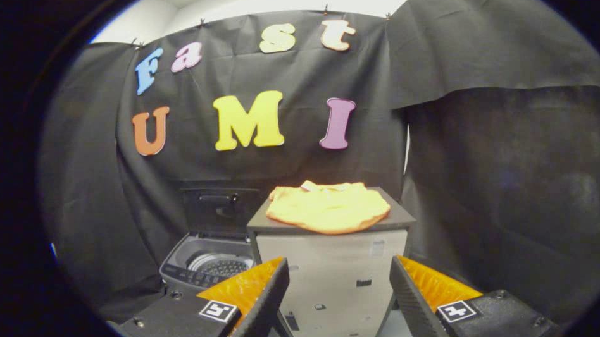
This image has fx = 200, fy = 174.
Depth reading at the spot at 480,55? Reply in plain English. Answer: 308 millimeters.
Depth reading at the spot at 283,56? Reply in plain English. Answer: 935 millimeters.
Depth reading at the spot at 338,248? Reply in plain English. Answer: 424 millimeters.
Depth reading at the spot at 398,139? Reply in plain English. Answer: 923 millimeters.
